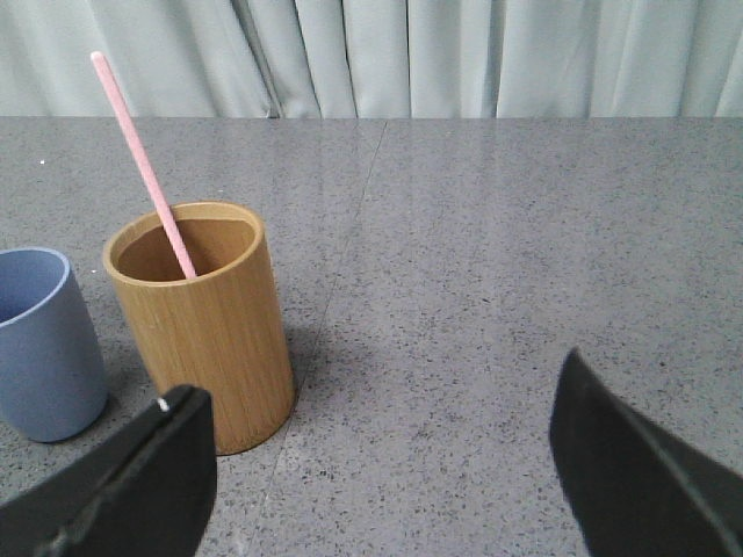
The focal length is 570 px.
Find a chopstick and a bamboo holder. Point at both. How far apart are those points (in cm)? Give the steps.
Chopstick: pixel (142, 163), depth ≈ 31.4 cm
Bamboo holder: pixel (203, 337), depth ≈ 29.2 cm
Difference across the image ≈ 10.0 cm
Depth difference = 31.4 - 29.2 = 2.2 cm
Distance = sqrt(difference across the image^2 + depth difference^2) = sqrt(10.0^2 + 2.2^2) = 10.2 cm
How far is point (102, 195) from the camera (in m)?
0.626
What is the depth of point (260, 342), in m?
0.315
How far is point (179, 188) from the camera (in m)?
0.627
